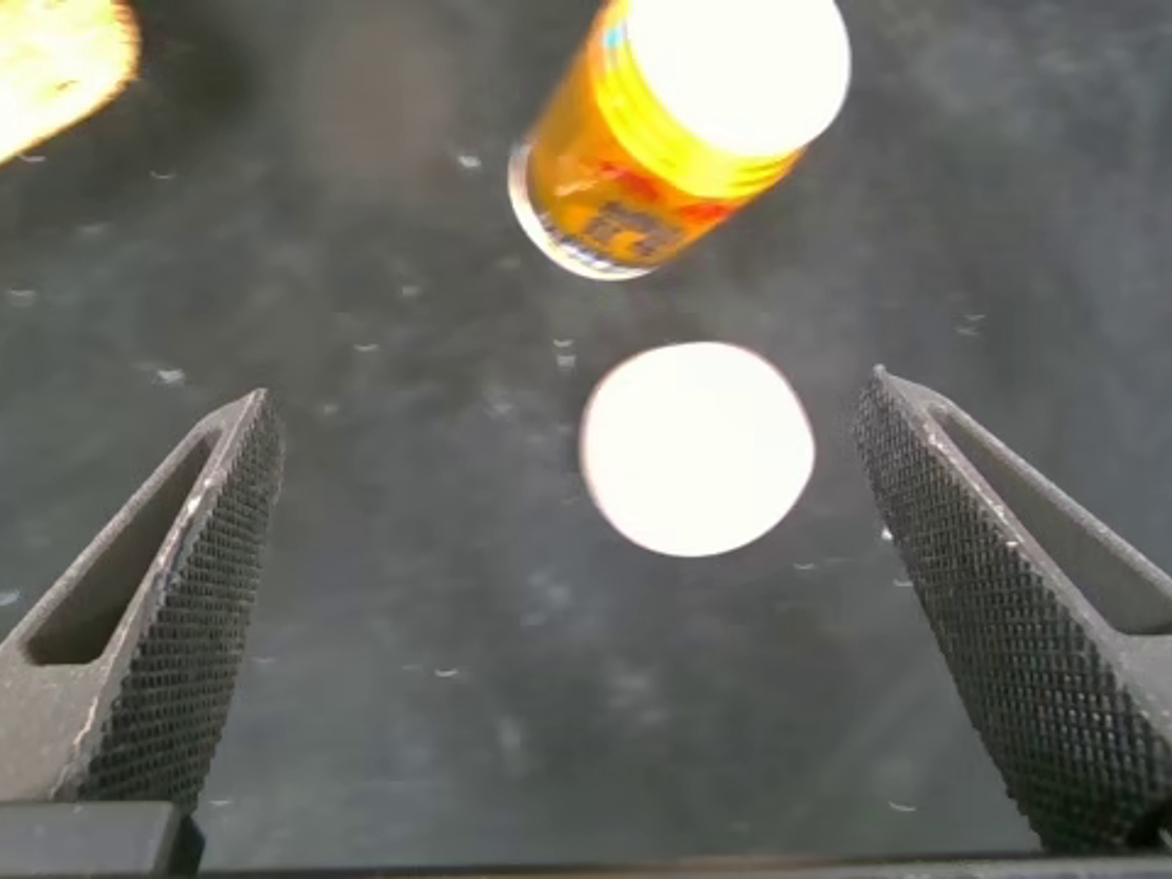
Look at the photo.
**how wide would u say the ball is**
7.4 cm

**I'd like to know the distance between the yellow can located at (680,123) and the ball located at (699,450).**
9.5 cm

